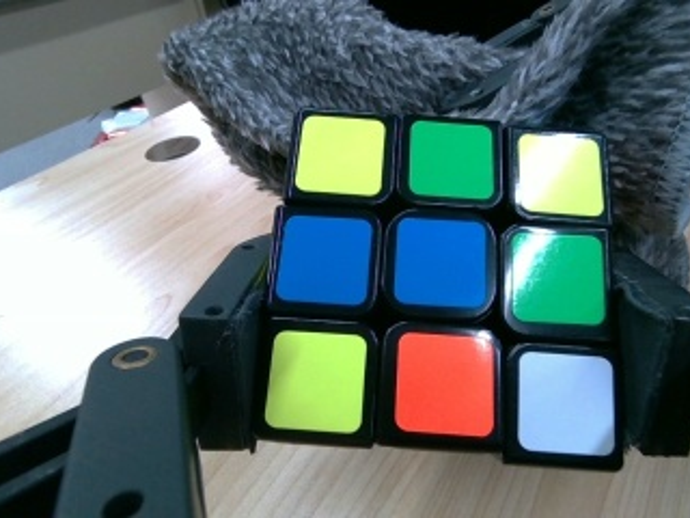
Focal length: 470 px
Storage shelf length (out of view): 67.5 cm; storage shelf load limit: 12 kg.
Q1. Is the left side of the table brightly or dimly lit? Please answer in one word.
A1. Brightly

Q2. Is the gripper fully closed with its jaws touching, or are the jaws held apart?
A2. The gripper's jaws are held apart, with an object between them.

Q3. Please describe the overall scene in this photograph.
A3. A black gripper holds a puzzle cube with coloured tiles between its two jaws, above a pale wooden table. Behind the cube is a fluffy grey item that resembles fur or plush fabric. A round, dark disc is set into the tabletop towards the upper left.

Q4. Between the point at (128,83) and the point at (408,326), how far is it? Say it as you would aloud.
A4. seventy-two inches

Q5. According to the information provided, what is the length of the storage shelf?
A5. The storage shelf is stated to be 67.5 cm long.

